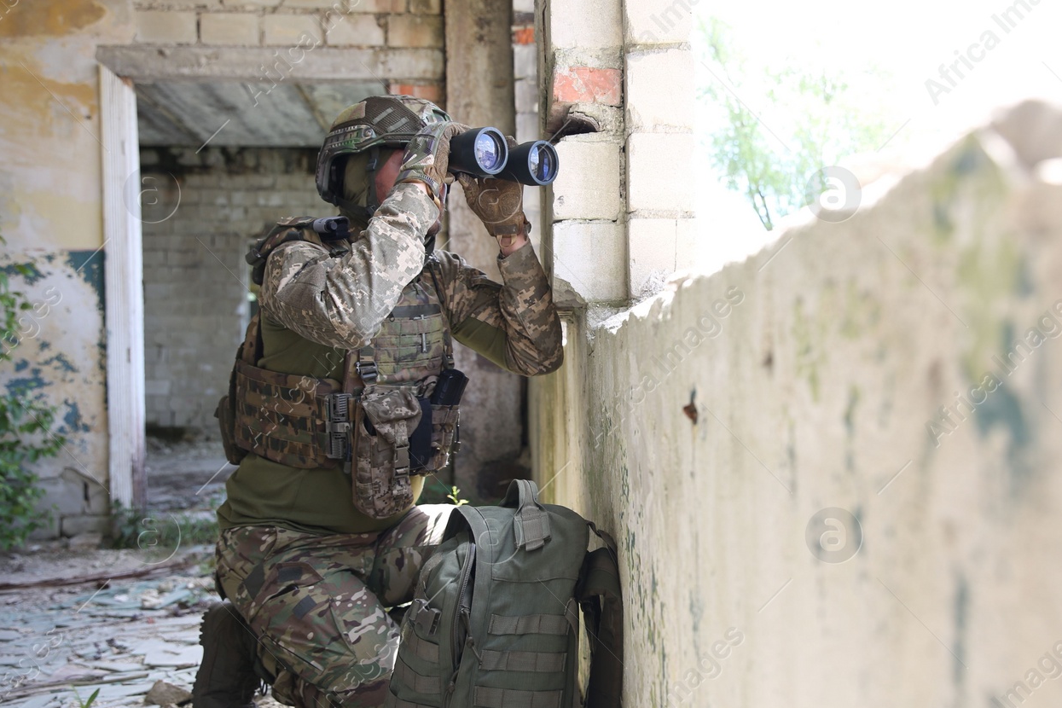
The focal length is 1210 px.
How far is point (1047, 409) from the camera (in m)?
0.94
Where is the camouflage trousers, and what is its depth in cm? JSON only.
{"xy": [327, 609], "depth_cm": 241.0}
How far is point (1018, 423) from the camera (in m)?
0.96
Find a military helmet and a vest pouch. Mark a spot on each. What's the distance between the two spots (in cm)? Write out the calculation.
Military helmet: at (369, 137), depth ~ 249.1 cm
Vest pouch: at (383, 449), depth ~ 254.7 cm
Difference across the image ~ 64.8 cm
Depth difference = 254.7 - 249.1 = 5.6 cm
Total distance = sqrt(difference across the image**2 + depth difference**2) = sqrt(64.8**2 + 5.6**2) = 65.0 cm
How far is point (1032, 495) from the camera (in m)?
0.95
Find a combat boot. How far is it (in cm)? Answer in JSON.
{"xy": [226, 674], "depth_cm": 263.3}
